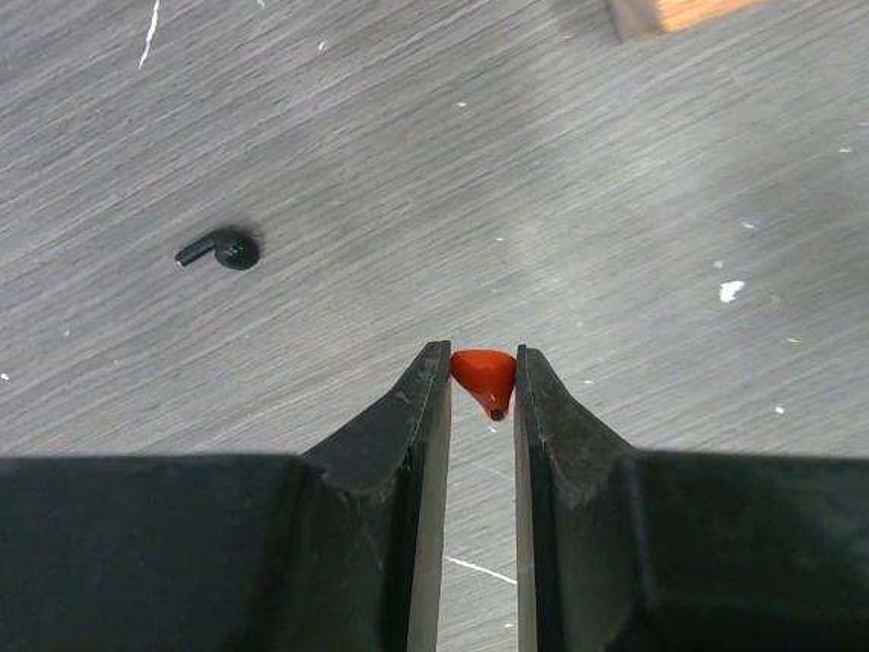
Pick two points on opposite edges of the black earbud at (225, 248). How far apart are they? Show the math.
True span ≈ 2.7 cm
Opposite edges: (188, 245), (259, 251)
Span in the image = sqrt((259 - 188)^2 + (251 - 245)^2) = 71 px
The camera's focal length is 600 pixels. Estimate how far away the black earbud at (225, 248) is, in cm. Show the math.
Distance from the camera = focal length * true span / span in the image = 600 * 2.7 / 71 = 22.8 cm
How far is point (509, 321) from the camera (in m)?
0.246
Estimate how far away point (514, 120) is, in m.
0.221
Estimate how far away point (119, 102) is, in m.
0.216
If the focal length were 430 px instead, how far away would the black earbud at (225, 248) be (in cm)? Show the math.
Distance from the camera = focal length * true span / span in the image = 430 * 2.7 / 71 = 16.4 cm
